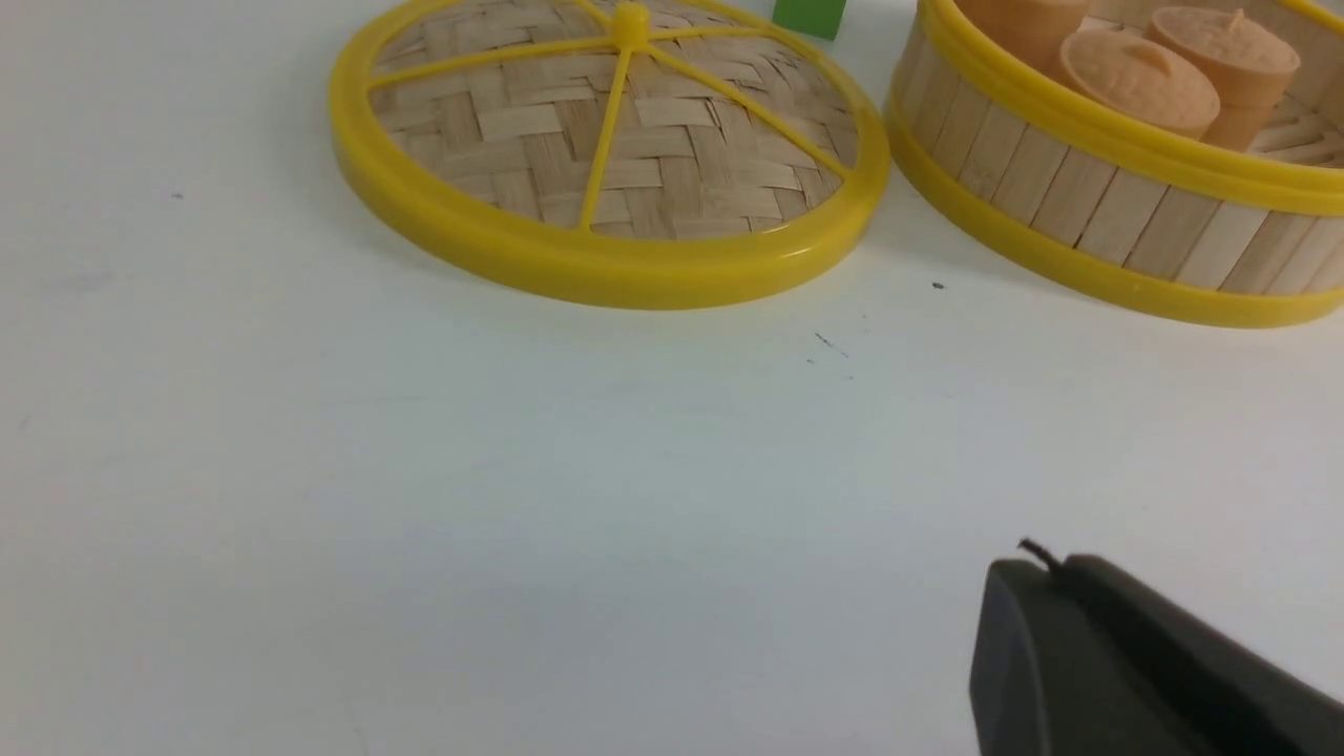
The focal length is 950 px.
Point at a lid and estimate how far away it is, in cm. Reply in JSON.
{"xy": [610, 158], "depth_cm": 32.7}
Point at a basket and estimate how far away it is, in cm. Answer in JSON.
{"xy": [1103, 209], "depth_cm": 34.7}
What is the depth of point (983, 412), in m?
0.308
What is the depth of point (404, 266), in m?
0.315
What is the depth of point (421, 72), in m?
0.351
